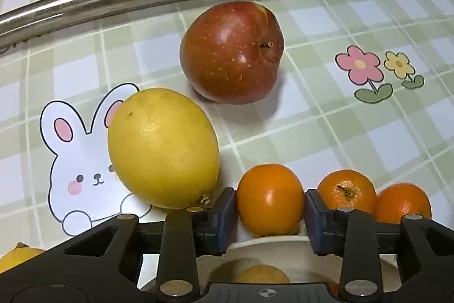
Is the red apple too wide to fit between the fingers when they open to 4.5 cm? (yes/no)
yes
Would a person carrying the orange at <270, 195> over to the large yellow fruit at <163, 149> have to move it toward the right or the left side of the photo?
left
Assuming the red apple stays put, should the large yellow fruit at <163, 149> be carried down or up in the picture to reach it?
up
